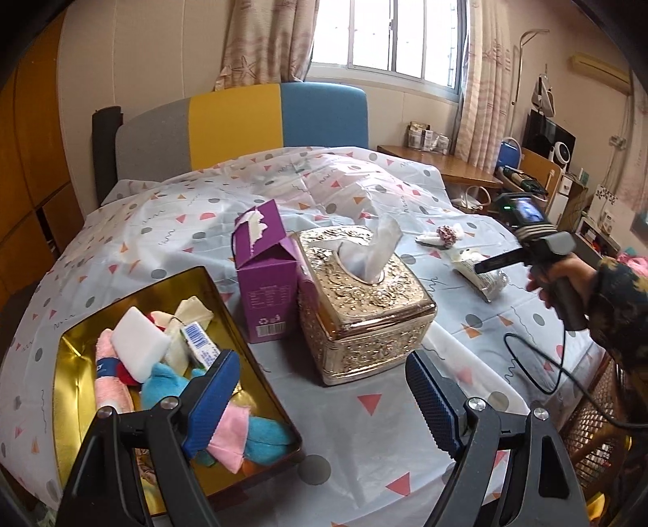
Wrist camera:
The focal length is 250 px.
Q: Point column 499, row 156 vs point column 257, row 277: is the first one nearer the camera?
A: no
Q: how far behind point column 414, row 356, depth-wise, is point column 401, row 263? Tell me briefly.
A: by 164 mm
Q: Need depth of point column 316, row 458 from the camera. Tell me briefly.
A: 197 mm.
Q: Which has the larger distance to the camera, point column 240, row 142 or point column 440, row 399? Tell me briefly.
A: Point column 240, row 142 is farther.
Q: Say how far point column 257, row 277 is from point column 316, row 458. Tell me briefly.
A: Straight line: 187 mm.
